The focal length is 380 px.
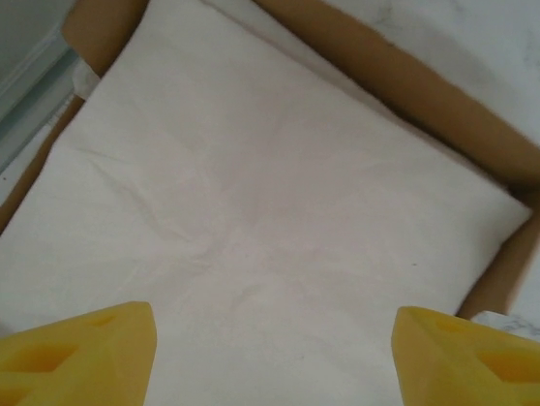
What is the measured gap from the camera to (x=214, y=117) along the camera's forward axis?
17.5 cm

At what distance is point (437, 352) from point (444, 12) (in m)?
0.22

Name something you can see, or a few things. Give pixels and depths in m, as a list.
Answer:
- cardboard tray [428, 91]: 0.164 m

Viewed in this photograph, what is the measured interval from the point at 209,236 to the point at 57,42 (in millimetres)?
153

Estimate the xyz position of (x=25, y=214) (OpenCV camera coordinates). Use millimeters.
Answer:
(-108, 5, 166)

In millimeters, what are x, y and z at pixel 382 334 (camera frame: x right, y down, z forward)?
(53, 62, 177)

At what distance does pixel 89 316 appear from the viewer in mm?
81

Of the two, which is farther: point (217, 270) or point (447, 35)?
point (447, 35)

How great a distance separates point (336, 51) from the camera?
0.18 meters

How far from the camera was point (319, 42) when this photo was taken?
0.18m

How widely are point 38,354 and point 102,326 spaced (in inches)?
0.47

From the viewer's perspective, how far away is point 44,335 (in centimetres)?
7.2

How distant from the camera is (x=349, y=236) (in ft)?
0.58

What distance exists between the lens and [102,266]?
168 millimetres

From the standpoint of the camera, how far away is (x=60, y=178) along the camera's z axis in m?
0.17

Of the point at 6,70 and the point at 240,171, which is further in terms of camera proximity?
the point at 6,70

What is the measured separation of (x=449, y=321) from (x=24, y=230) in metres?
0.17
